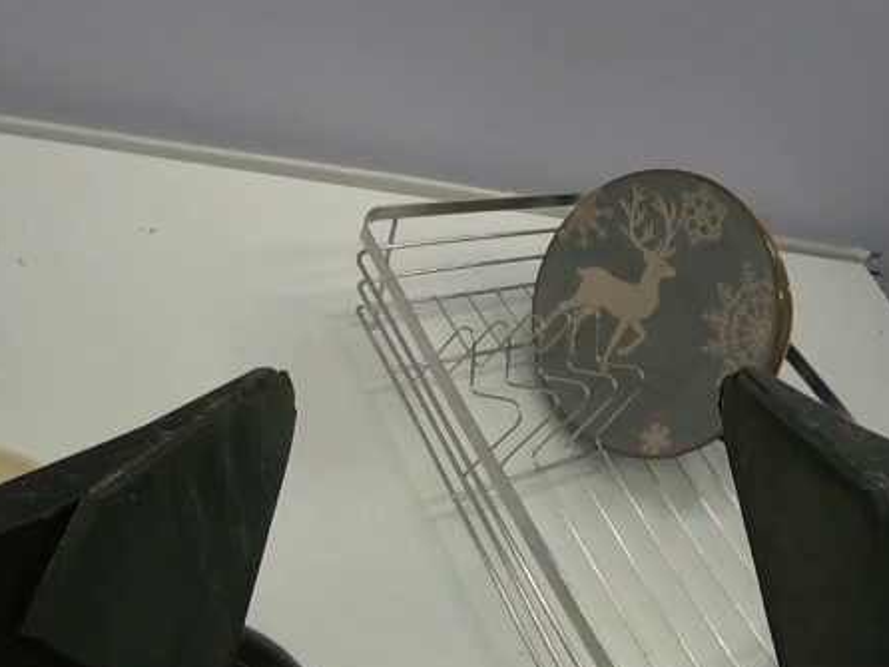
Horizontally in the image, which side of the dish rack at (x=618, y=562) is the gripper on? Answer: Left.
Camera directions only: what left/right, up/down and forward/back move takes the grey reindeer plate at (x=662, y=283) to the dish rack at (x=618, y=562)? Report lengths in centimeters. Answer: 3.5 cm left; 19.6 cm down; 2.8 cm back.
